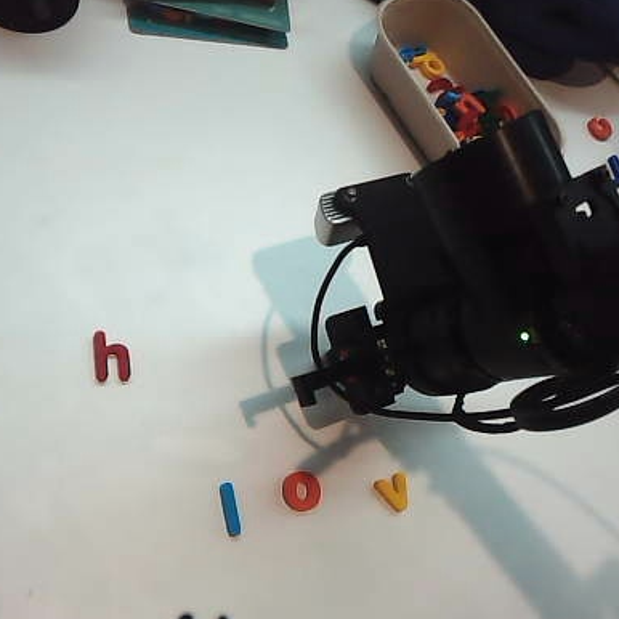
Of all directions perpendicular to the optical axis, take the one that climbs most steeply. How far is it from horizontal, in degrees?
34 deg.
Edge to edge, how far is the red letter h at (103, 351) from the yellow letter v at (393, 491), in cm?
17.4 cm.
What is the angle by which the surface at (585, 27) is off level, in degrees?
77 deg.
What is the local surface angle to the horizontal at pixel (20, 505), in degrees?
0 deg.
